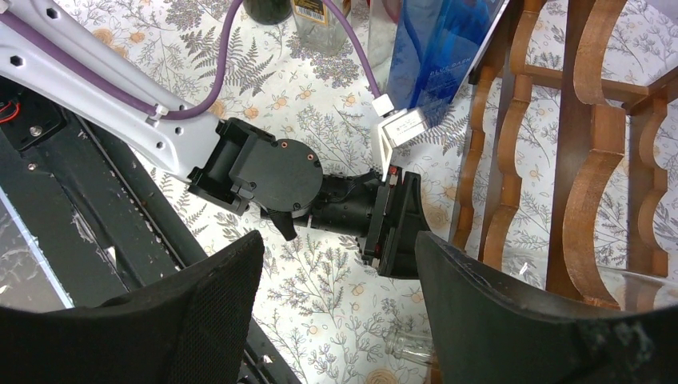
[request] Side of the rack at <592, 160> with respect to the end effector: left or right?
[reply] Right
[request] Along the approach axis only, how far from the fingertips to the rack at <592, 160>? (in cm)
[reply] Roughly 4.0 centimeters
